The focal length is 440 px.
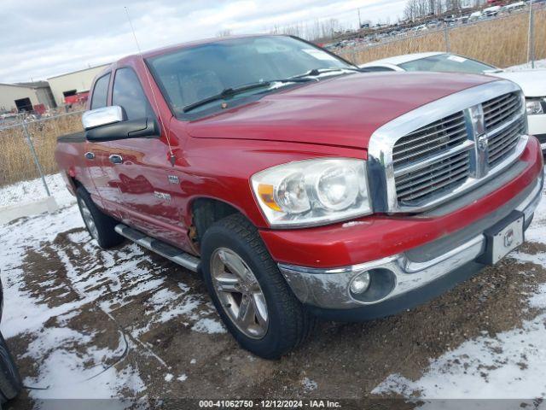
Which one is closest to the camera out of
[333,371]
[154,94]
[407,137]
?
[407,137]

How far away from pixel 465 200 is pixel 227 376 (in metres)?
1.64

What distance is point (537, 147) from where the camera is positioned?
280 centimetres

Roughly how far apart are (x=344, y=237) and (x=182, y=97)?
172cm

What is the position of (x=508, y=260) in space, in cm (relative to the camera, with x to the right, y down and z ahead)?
(173, 41, 323)

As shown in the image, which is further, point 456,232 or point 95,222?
point 95,222

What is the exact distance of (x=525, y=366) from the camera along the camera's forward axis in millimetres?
2197

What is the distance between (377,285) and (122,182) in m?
2.49

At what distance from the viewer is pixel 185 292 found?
3725mm

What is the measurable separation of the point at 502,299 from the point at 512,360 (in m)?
0.60

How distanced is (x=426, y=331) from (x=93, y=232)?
436cm

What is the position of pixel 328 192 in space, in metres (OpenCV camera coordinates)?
(0.25, -0.06, 1.98)

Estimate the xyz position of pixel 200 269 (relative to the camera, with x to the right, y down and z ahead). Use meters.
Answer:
(-0.47, 0.42, 2.87)

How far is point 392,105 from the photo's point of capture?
2.10 metres

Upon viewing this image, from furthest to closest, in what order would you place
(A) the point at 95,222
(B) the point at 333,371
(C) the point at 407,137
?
(A) the point at 95,222 > (B) the point at 333,371 > (C) the point at 407,137

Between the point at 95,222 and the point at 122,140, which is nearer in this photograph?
the point at 122,140

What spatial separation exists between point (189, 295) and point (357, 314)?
6.39 ft

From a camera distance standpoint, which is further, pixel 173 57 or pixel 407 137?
pixel 173 57

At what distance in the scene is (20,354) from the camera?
329 cm

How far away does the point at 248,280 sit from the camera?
2.46 meters

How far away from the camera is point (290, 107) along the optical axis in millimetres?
2451

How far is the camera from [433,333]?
8.48ft

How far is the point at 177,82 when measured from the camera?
314 cm
